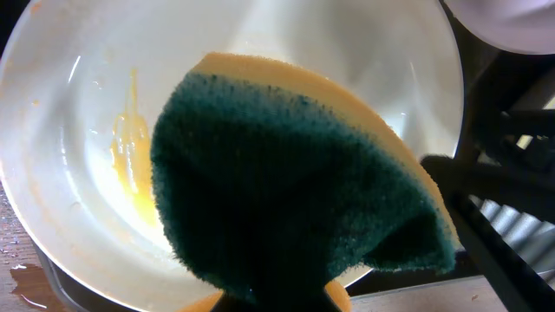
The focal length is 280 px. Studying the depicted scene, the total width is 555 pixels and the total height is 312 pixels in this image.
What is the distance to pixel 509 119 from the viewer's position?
0.126m

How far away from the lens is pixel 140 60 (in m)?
0.108

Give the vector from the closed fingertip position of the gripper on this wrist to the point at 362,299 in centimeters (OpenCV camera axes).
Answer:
(6.4, 7.3, 11.5)

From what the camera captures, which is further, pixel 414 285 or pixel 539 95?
pixel 414 285

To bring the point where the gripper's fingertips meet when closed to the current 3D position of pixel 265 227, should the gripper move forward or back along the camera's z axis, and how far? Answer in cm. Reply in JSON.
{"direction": "back", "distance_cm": 2.7}

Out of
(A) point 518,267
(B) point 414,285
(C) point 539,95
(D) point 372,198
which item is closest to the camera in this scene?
(D) point 372,198

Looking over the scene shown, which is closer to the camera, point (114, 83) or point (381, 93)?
point (114, 83)

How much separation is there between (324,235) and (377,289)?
15.9cm

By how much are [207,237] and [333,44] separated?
0.096m

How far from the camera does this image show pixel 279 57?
119 mm

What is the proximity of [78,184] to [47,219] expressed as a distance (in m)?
0.018

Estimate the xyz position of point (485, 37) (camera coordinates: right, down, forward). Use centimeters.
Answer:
(8.5, -4.9, 11.4)

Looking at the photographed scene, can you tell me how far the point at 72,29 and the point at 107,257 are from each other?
0.103 meters

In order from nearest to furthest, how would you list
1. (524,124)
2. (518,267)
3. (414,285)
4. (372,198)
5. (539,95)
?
1. (372,198)
2. (518,267)
3. (524,124)
4. (539,95)
5. (414,285)

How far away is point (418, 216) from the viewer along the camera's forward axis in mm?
64

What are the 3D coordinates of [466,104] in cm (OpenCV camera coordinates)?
(10.3, -2.9, 15.2)

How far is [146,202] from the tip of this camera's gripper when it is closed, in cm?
7.5

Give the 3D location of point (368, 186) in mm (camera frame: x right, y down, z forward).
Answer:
(20, 6, 62)

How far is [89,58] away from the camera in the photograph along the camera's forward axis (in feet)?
0.340

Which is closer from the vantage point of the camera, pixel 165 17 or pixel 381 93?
pixel 165 17

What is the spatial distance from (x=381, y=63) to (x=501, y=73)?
73mm

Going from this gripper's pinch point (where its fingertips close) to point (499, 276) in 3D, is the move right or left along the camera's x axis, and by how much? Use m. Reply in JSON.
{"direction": "right", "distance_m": 0.075}

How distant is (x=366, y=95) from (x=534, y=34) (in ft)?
0.269

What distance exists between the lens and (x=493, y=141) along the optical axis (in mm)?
134

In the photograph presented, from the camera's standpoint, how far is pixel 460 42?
0.441 ft

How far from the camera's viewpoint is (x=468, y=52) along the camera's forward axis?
138 millimetres

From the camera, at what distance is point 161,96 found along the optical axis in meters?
0.116
